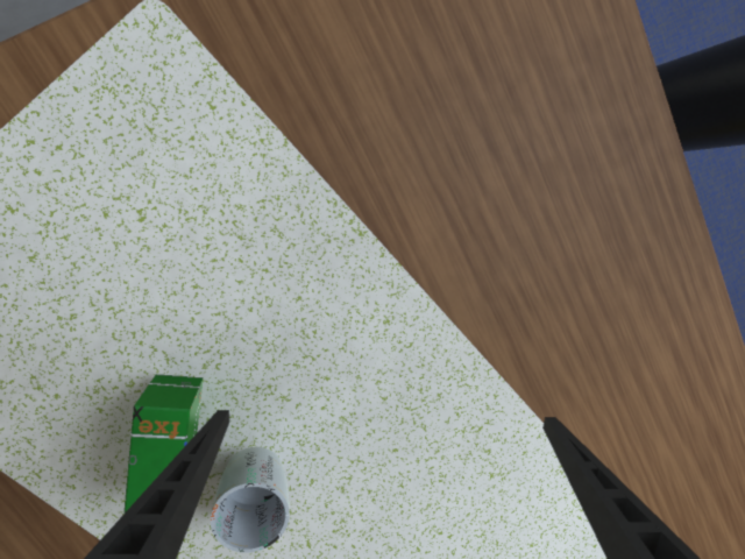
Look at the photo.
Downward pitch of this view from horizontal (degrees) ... 75
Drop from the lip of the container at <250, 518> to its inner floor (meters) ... 0.030
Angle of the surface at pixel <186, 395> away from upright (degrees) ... 0
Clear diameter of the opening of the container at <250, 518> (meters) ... 0.031
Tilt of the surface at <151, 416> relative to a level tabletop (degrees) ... 0
